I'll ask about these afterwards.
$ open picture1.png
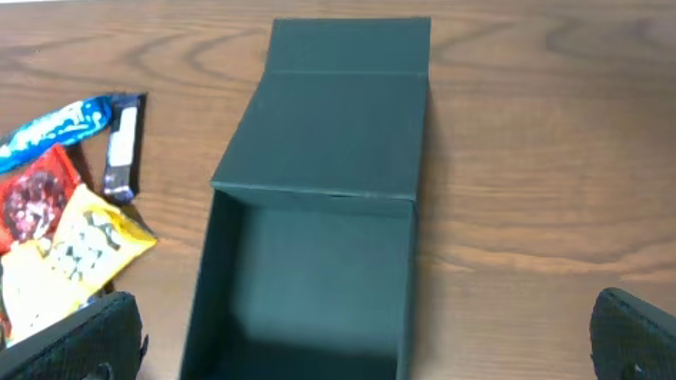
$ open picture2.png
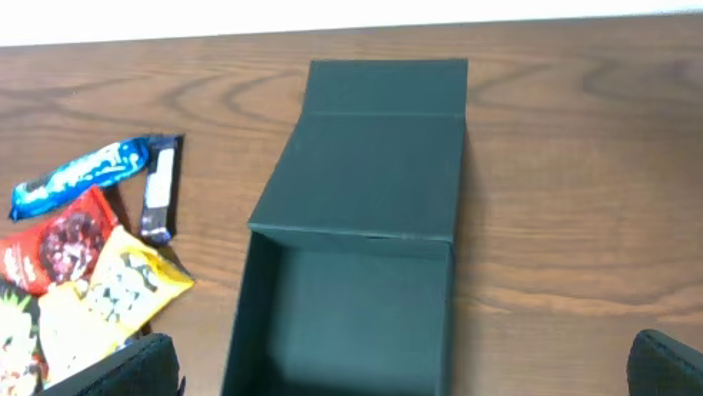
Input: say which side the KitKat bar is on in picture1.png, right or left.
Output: Left
